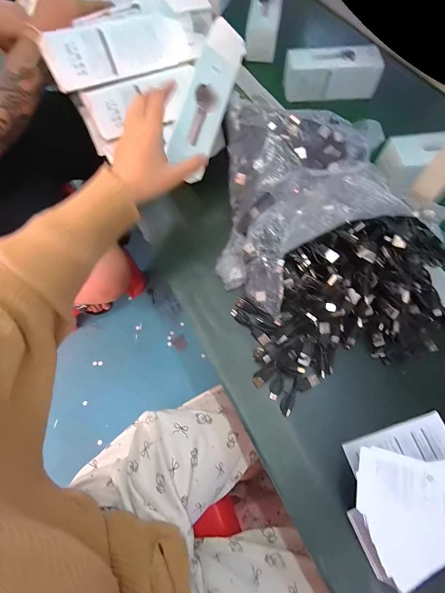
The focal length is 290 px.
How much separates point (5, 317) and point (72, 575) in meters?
0.236

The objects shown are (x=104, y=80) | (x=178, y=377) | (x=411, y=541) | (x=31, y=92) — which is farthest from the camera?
(x=178, y=377)

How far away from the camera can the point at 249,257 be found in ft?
1.249

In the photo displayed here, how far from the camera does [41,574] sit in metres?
0.214

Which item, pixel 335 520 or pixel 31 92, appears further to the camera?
pixel 31 92

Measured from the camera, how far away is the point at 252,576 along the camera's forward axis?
0.418 m

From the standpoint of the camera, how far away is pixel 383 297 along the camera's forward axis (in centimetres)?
33.8

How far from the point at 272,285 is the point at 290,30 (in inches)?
51.16

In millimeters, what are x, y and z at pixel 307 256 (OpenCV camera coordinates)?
(103, -49, 353)

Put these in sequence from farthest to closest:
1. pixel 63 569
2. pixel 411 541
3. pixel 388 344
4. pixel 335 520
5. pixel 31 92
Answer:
1. pixel 31 92
2. pixel 388 344
3. pixel 335 520
4. pixel 411 541
5. pixel 63 569

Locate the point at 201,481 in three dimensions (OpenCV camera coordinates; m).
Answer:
(-0.033, 0.290, 0.456)

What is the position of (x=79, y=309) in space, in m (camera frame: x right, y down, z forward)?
(-0.492, 0.045, 1.003)

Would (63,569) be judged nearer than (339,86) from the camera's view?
Yes

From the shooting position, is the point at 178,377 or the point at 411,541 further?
the point at 178,377

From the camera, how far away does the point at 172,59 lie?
426 millimetres

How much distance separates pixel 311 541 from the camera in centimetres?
30.5

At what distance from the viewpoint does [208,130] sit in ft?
1.390

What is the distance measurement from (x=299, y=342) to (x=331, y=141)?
0.885ft

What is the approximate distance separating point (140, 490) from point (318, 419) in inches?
10.60

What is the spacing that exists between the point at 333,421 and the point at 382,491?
3.07 inches

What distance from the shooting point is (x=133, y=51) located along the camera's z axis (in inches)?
15.60

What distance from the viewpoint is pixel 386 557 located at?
0.261 metres

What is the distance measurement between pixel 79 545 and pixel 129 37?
0.584m
